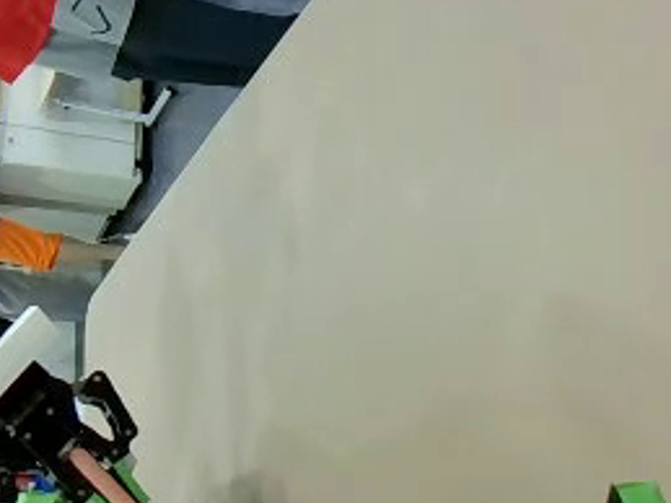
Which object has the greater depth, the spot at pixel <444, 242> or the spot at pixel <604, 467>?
The spot at pixel <444, 242>.

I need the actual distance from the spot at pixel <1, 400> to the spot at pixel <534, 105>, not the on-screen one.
Roughly 41.3 cm.

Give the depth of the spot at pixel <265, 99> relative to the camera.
Roughly 73.8 cm.

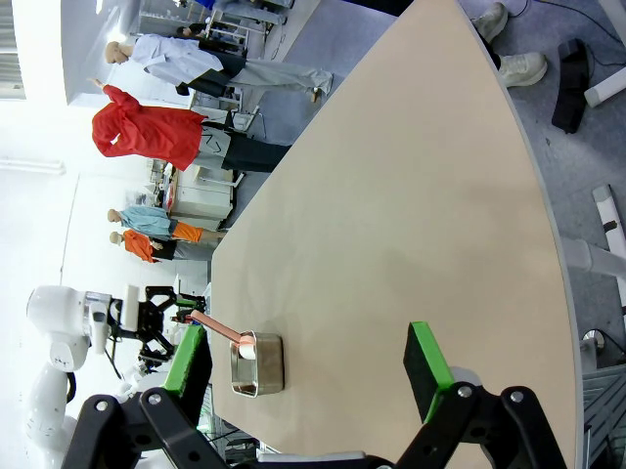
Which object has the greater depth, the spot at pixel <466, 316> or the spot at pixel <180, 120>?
The spot at pixel <180, 120>.

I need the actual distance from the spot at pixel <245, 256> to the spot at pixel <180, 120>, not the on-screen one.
Roughly 163.3 cm.

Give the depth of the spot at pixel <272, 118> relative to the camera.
Roughly 353.3 cm.

